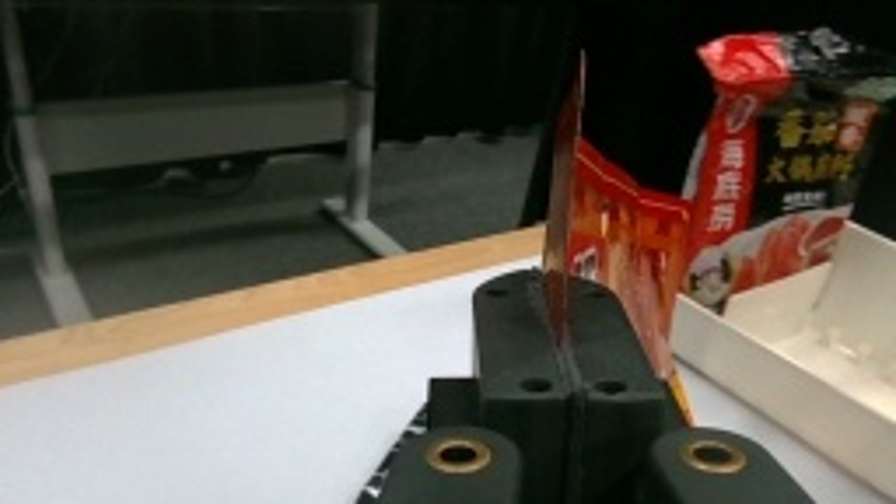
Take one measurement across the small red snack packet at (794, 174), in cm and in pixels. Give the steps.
Physical size ≈ 15.5 cm
Edges: (786, 273), (806, 32)
Size in pixels = √((806 − 786)² + (273 − 32)²) = 242 px
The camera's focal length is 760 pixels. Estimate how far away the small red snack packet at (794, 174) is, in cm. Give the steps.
Depth = focal length × physical size / size in pixels = 760 × 15.5 / 242 = 48.7 cm
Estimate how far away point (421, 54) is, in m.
2.470
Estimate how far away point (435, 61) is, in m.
2.514
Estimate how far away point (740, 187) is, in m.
0.486
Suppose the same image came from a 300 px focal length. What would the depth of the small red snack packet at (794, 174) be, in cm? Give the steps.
Depth = focal length × physical size / size in pixels = 300 × 15.5 / 242 = 19.2 cm
